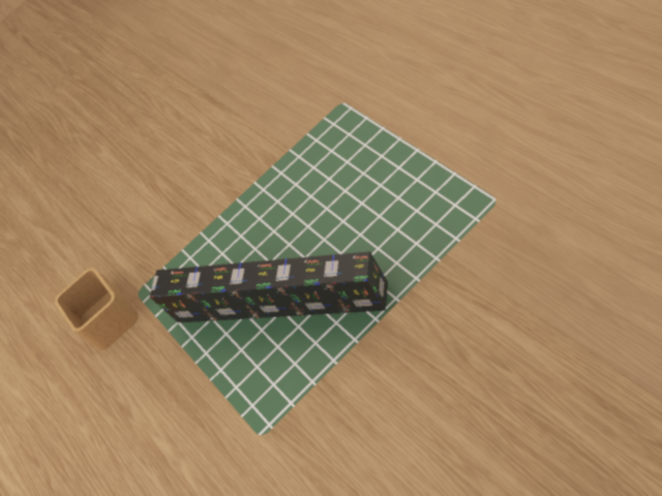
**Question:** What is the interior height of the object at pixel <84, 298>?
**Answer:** about 4.7 centimetres

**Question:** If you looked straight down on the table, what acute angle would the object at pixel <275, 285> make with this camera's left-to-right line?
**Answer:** about 7 degrees

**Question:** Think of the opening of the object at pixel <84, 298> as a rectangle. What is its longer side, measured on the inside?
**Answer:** about 6.1 centimetres

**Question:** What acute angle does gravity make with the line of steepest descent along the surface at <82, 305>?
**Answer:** about 0 degrees

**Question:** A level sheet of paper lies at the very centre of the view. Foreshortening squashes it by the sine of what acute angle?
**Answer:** about 52 degrees

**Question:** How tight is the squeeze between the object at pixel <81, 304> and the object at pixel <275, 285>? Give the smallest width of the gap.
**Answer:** about 5.7 centimetres

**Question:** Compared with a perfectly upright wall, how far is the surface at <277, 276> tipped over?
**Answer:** about 90 degrees

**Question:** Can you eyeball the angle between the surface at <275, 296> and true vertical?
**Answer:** about 0 degrees

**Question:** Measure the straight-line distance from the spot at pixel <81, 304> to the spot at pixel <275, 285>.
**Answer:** about 28.3 centimetres

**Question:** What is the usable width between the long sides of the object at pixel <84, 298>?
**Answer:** about 5.3 centimetres

